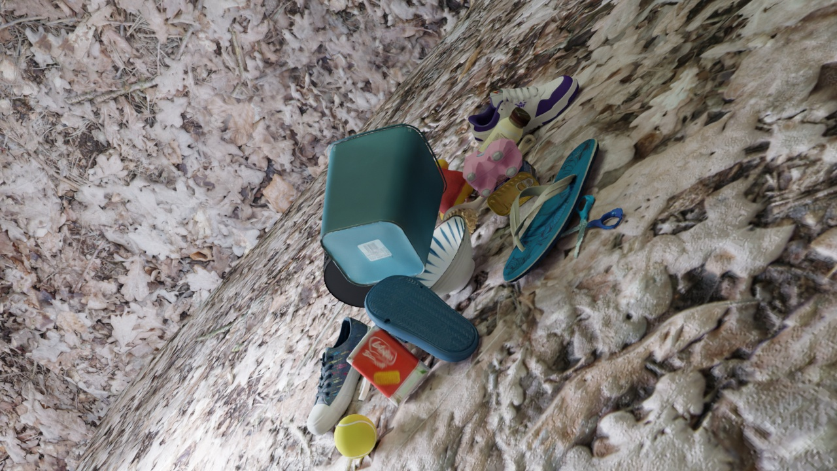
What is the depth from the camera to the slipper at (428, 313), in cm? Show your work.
Edge pixels: (375, 284), (468, 358)
Physical size across the line of sight ≈ 18.5 cm
Size in the image = √((468 − 375)² + (358 − 284)²) = 119 px
Focal length ≈ 600 px
Distance from the camera = focal length × physical size / size in the image = 600 × 18.5 / 119 = 93.3 cm
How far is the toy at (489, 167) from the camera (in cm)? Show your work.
Edge pixels: (468, 183), (516, 145)
Physical size across the line of sight ≈ 11.2 cm
Size in the image = √((516 − 468)² + (183 − 145)²) = 61 px
Distance from the camera = focal length × physical size / size in the image = 600 × 11.2 / 61 = 110.2 cm
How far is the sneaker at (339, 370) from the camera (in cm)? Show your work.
Edge pixels: (349, 317), (322, 434)
Physical size across the line of sight ≈ 22.6 cm
Size in the image = √((349 − 322)² + (434 − 317)²) = 120 px
Distance from the camera = focal length × physical size / size in the image = 600 × 22.6 / 120 = 113.0 cm
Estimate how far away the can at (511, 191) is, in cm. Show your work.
Edge pixels: (492, 211), (534, 169)
Physical size across the line of sight ≈ 10.9 cm
Size in the image = √((534 − 492)² + (211 − 169)²) = 59 px
Distance from the camera = focal length × physical size / size in the image = 600 × 10.9 / 59 = 110.8 cm
